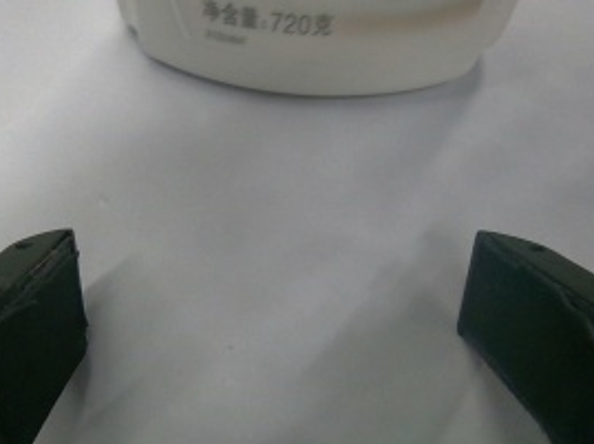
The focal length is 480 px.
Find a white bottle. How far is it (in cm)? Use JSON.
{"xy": [292, 47], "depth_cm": 11.8}
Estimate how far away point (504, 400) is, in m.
0.097
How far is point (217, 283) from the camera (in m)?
0.107
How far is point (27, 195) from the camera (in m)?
0.116
